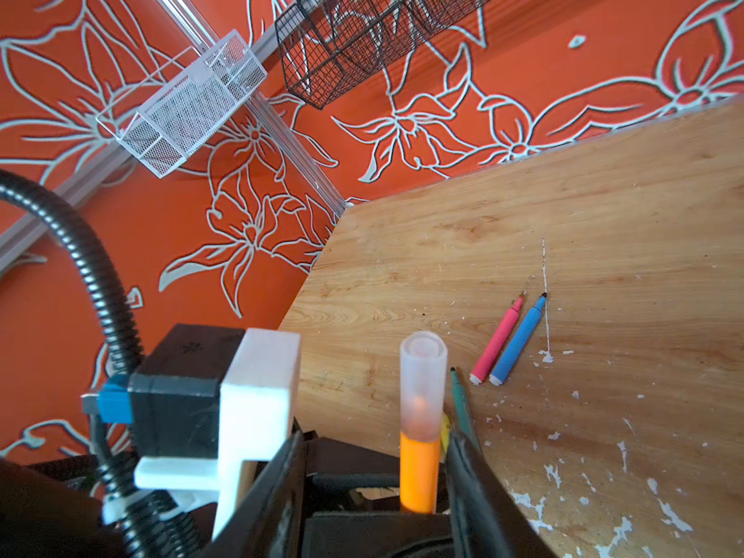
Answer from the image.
I want to know the distance between the gripper fingertips and the pink pen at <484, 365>.
A: 45.1cm
B: 31.0cm
=> B
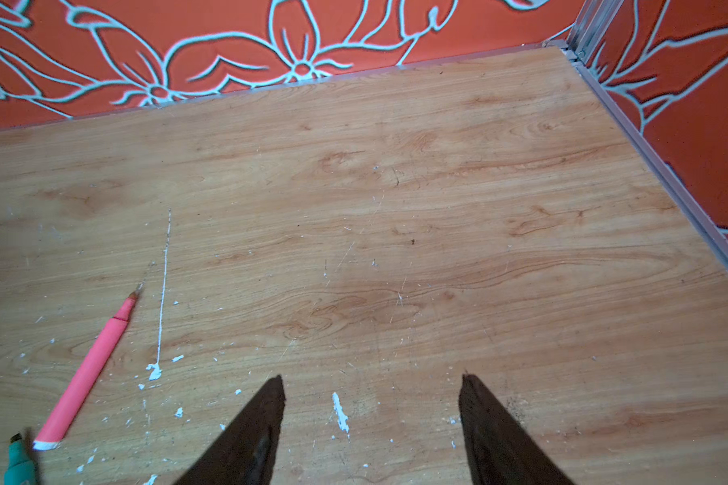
I want to know the distance between the gripper fingertips and the pink pen.
A: 20.7cm
B: 30.3cm
C: 44.3cm
D: 64.8cm
=> B
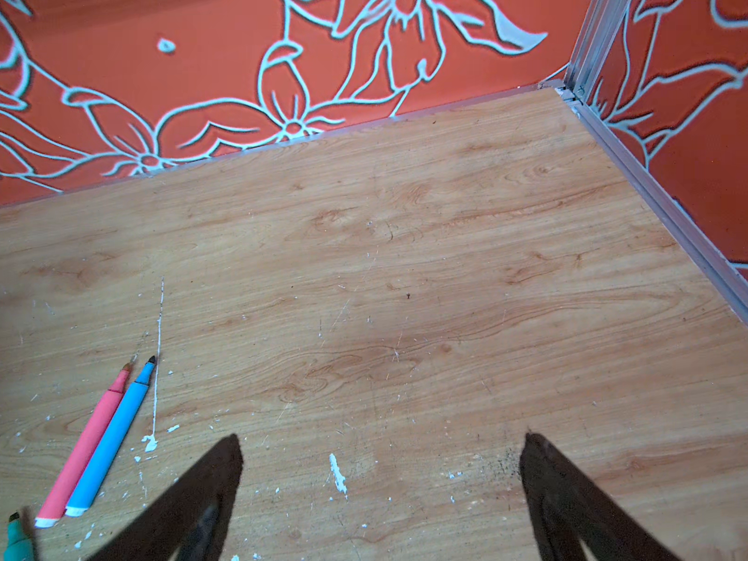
I want to know the distance between the gripper fingertips and the pink pen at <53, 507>.
A: 33.9cm
B: 18.3cm
=> A
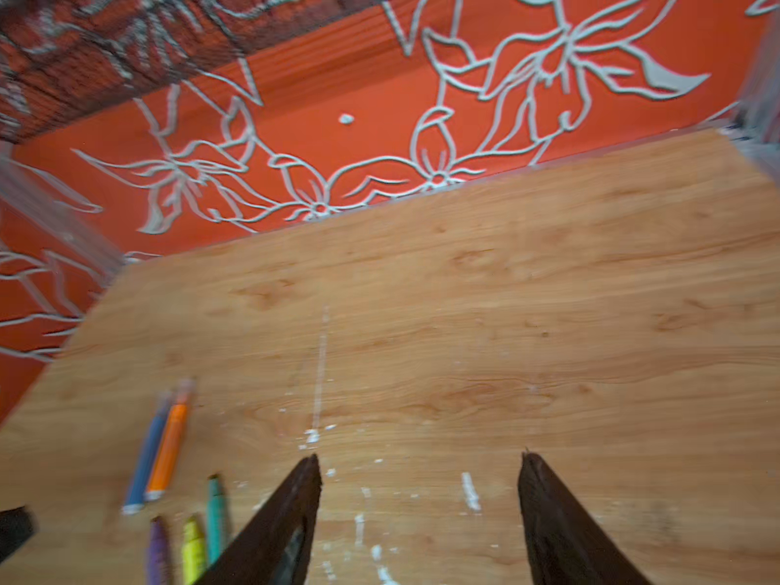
I want to know the distance between the gripper fingertips and the purple pen at <159, 549>.
A: 38.9cm
B: 25.0cm
C: 16.0cm
D: 10.3cm
=> A
